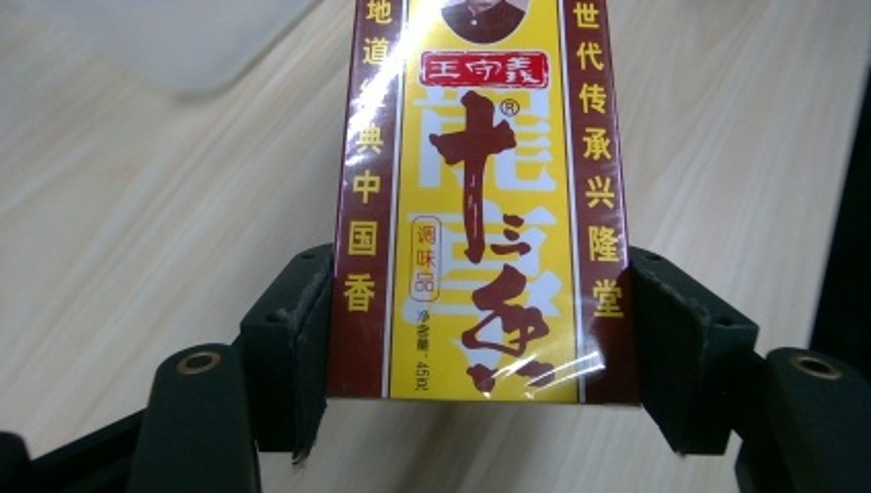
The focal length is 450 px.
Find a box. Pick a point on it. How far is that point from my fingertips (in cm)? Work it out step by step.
Where the fingertips would meet: at (473, 276), depth ≈ 11.4 cm
Box: at (481, 302), depth ≈ 8.4 cm
Ahead = object depth - fingertip depth = 8.4 - 11.4 = -3.0 cm
Right of the fingertips ≈ -0.1 cm
Down from the fingertips ≈ 0.3 cm
Straight-line distance = √(ahead² + right² + down²) = √((-3.0)² + (-0.1)² + 0.3²) = 3.0 cm
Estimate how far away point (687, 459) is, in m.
0.13
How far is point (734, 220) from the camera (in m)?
0.17
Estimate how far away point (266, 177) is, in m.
0.17
